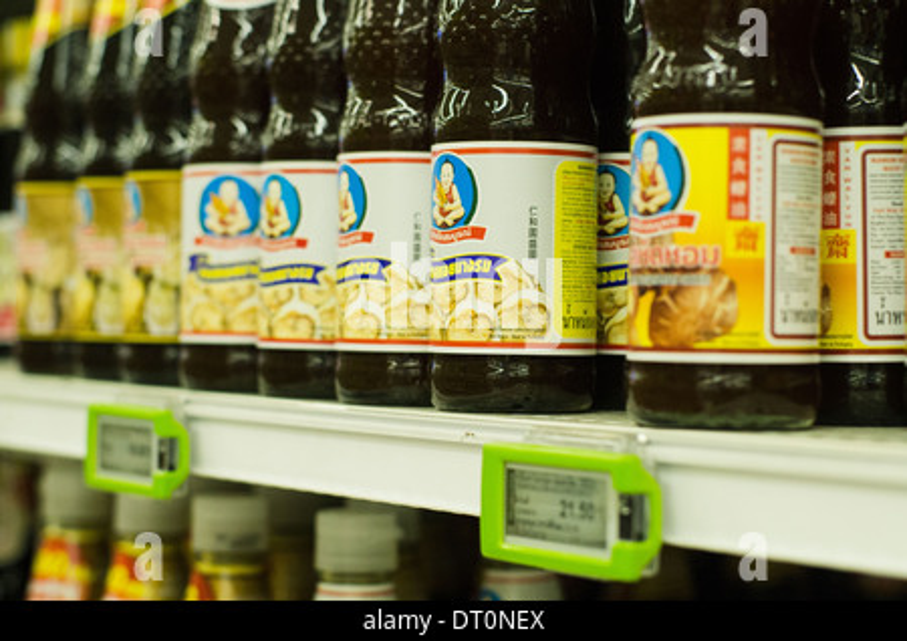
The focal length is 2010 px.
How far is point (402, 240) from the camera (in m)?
0.899
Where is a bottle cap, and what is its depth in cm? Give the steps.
Position in the image: (355, 541)
Edge pixels: (315, 539), (398, 543)
Apparent size = sqrt((398 - 315)^2 + (543 - 539)^2) = 83 px
Real size: about 3.9 cm
Depth = focal length * real size / apparent size = 2010 * 3.9 / 83 = 94.4 cm
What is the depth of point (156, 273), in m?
1.084
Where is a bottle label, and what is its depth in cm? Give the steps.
Position in the image: (726, 238)
Edge pixels: (722, 361), (730, 115)
Apparent size = sqrt((730 - 722)^2 + (361 - 115)^2) = 246 px
Real size: about 9.3 cm
Depth = focal length * real size / apparent size = 2010 * 9.3 / 246 = 76.0 cm
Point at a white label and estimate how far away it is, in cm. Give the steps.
Position in the image: (514, 248)
Edge pixels: (512, 144), (514, 351)
Apparent size = sqrt((514 - 512)^2 + (351 - 144)^2) = 207 px
Real size: about 8.7 cm
Depth = focal length * real size / apparent size = 2010 * 8.7 / 207 = 84.5 cm
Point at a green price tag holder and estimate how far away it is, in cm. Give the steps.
Position in the image: (571, 510)
Edge pixels: (482, 488), (660, 533)
Apparent size = sqrt((660 - 482)^2 + (533 - 488)^2) = 184 px
Real size: about 6.8 cm
Depth = focal length * real size / apparent size = 2010 * 6.8 / 184 = 74.3 cm
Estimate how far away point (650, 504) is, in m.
0.728
